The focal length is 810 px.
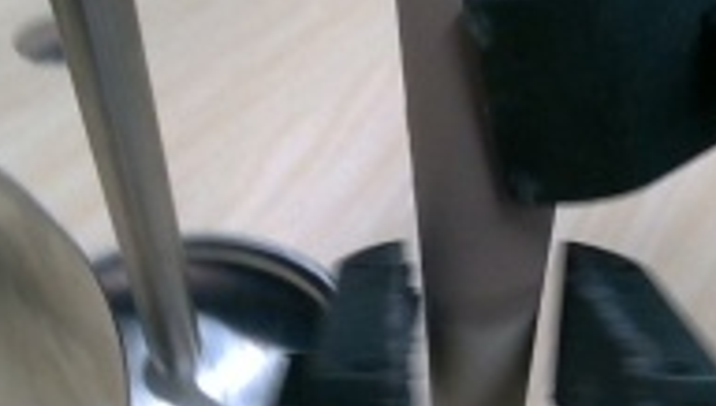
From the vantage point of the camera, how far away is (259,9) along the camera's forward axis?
491 millimetres

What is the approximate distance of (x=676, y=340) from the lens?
3.08 inches

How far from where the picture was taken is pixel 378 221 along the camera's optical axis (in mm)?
370

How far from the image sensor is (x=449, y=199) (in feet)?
0.27

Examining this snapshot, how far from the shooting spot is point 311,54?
0.46 m

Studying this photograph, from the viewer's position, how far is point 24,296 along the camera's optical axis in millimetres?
172

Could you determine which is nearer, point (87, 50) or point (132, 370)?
point (87, 50)

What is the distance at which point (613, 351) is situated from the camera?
0.08 m

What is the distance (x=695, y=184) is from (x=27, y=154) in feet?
1.06

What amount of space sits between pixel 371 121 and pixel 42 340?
26.8 cm

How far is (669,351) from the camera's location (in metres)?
0.08

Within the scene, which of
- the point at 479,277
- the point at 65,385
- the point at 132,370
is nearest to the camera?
the point at 479,277

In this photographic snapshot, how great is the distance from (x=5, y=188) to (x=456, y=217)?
0.11 metres

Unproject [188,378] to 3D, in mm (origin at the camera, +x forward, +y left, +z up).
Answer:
(292, 60, -63)

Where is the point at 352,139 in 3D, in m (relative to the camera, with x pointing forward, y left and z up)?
(0.411, 0.002, 0.031)

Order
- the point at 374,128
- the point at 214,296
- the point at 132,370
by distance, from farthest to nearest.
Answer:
1. the point at 374,128
2. the point at 214,296
3. the point at 132,370

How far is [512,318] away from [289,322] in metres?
0.23

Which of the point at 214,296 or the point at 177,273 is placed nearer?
the point at 177,273

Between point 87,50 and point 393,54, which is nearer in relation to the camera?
point 87,50

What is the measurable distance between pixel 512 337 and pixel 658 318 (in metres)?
0.02

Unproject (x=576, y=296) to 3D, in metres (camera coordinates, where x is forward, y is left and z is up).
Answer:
(0.093, -0.026, -0.011)

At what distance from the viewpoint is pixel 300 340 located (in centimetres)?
31.3

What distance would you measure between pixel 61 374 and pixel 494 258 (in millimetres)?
124
